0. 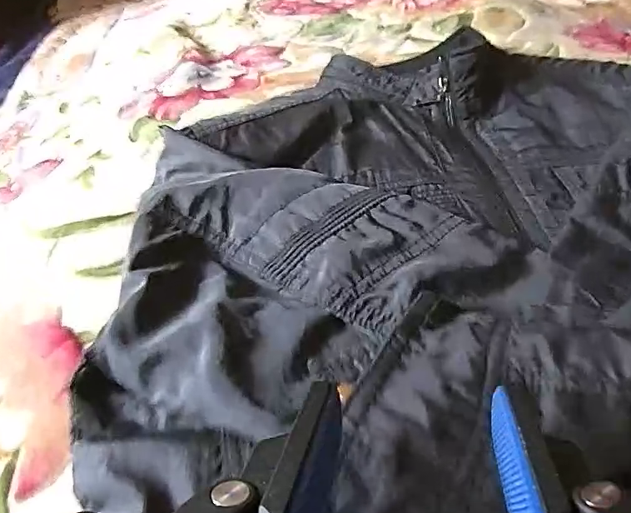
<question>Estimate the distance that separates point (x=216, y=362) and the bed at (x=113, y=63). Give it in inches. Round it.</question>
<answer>Approximately 24 in.</answer>
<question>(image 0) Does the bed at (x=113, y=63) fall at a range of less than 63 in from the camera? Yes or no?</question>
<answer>Yes.</answer>
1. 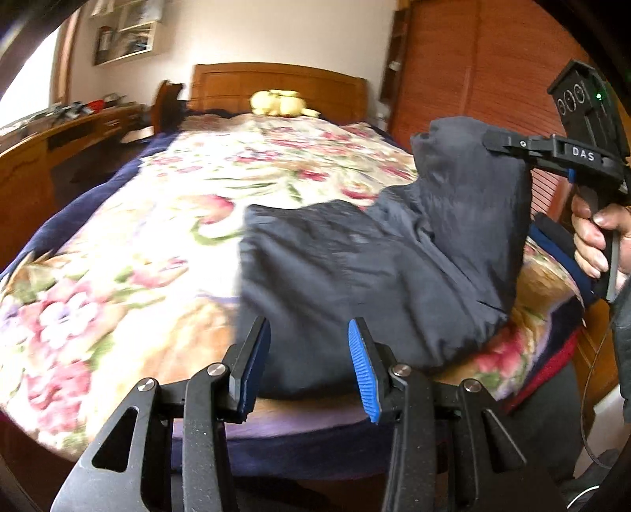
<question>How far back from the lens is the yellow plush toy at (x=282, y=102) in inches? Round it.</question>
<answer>Approximately 52 in.</answer>
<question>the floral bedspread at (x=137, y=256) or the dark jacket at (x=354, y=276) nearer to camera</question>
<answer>The dark jacket.</answer>
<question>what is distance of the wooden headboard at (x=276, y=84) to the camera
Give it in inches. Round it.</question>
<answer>Approximately 55 in.</answer>
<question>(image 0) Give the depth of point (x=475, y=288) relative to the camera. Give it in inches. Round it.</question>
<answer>Approximately 10 in.</answer>
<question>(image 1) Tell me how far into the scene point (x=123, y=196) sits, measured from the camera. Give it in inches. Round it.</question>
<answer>Approximately 17 in.</answer>
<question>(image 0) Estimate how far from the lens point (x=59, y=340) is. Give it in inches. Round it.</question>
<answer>Approximately 12 in.</answer>
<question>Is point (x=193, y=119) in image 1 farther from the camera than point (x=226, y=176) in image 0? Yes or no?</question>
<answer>Yes.</answer>
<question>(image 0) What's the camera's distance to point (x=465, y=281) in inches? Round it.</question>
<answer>Approximately 10 in.</answer>
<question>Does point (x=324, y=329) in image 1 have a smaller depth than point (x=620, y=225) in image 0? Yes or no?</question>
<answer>Yes.</answer>
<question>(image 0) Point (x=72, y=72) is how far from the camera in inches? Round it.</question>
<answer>Approximately 28 in.</answer>
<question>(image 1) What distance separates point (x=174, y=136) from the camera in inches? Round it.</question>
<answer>Approximately 35 in.</answer>
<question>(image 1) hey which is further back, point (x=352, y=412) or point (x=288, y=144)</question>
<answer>Point (x=288, y=144).</answer>
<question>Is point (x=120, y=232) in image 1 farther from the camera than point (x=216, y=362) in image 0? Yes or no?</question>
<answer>Yes.</answer>
